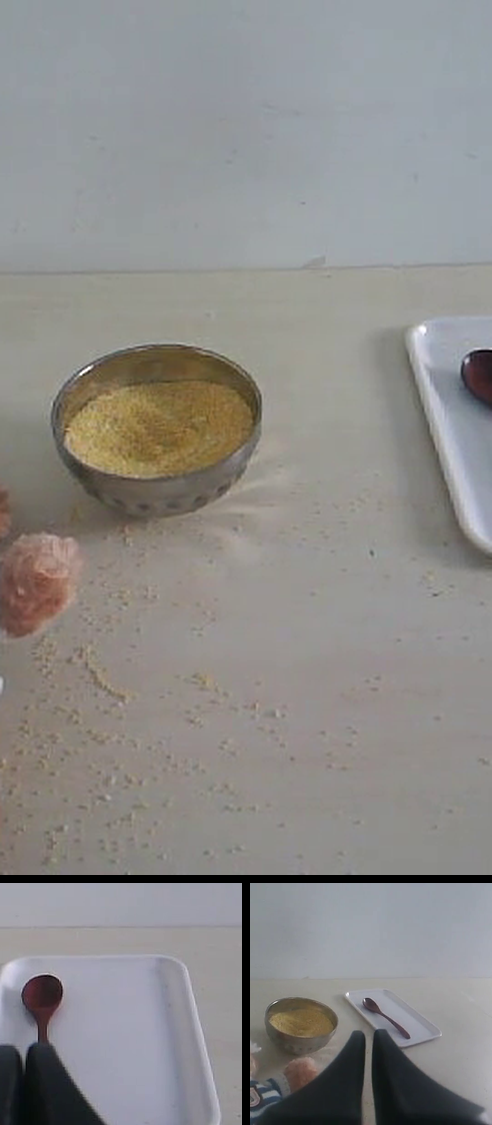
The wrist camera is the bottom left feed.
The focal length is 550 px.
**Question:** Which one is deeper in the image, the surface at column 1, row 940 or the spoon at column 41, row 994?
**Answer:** The surface at column 1, row 940

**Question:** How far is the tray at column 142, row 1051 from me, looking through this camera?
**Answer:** 485 mm

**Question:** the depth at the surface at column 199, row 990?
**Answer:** 570 mm

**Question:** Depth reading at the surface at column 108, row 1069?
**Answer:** 462 mm

